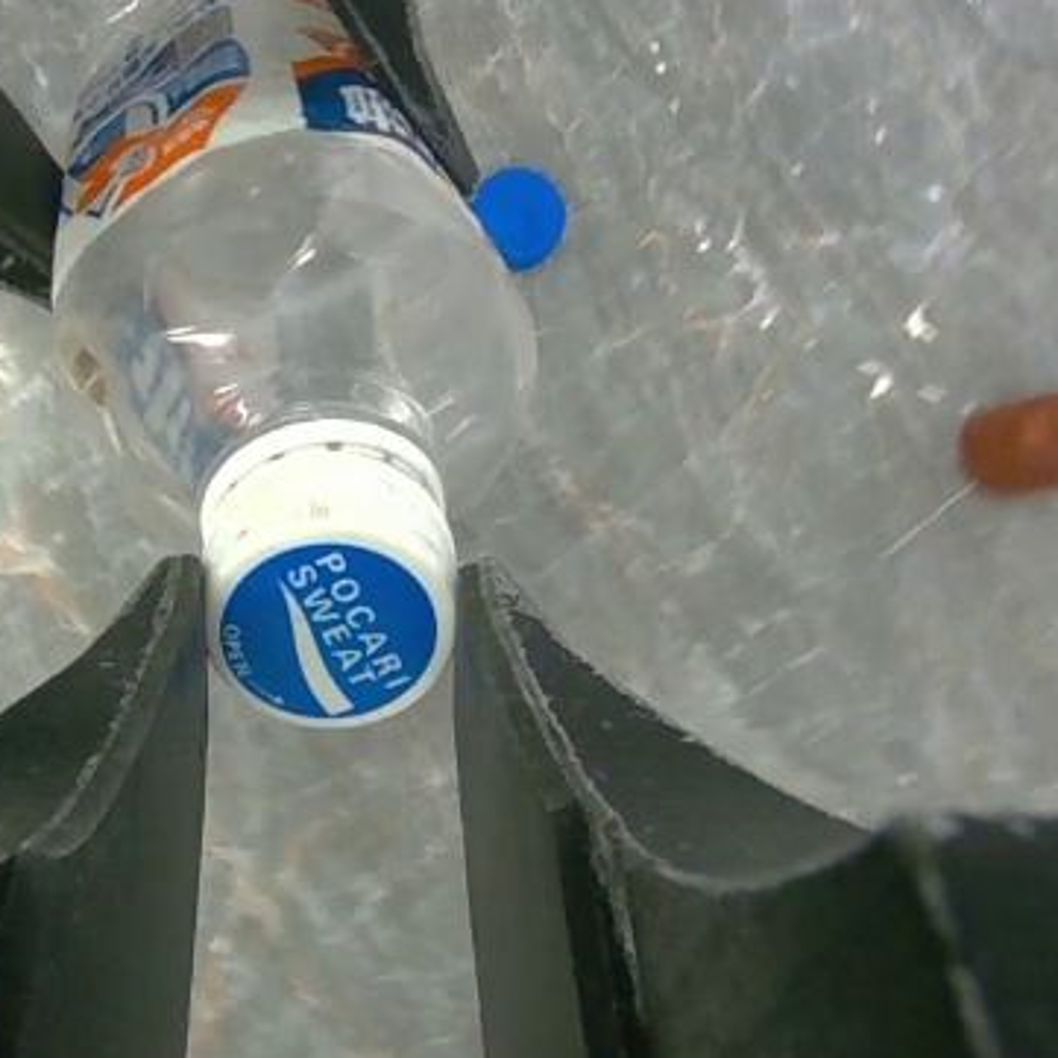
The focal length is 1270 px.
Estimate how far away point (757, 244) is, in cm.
40.5
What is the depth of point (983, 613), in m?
0.395
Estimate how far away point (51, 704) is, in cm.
9.8
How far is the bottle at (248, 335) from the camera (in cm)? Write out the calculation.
Actual size ≈ 5.8 cm
Edges: (103, 408), (473, 223)
Apparent size = √((473 - 103)² + (408 - 223)²) = 414 px
Distance from the camera = focal length × actual size / apparent size = 1270 × 5.8 / 414 = 17.8 cm
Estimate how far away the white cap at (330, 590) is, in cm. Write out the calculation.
Actual size ≈ 3.6 cm
Edges: (320, 420), (339, 724)
Apparent size = √((339 - 320)² + (724 - 420)²) = 305 px
Distance from the camera = focal length × actual size / apparent size = 1270 × 3.6 / 305 = 15.0 cm
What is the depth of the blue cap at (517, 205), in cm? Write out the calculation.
Actual size ≈ 2.9 cm
Edges: (495, 172), (549, 252)
Apparent size = √((549 - 495)² + (252 - 172)²) = 97 px
Distance from the camera = focal length × actual size / apparent size = 1270 × 2.9 / 97 = 38.0 cm
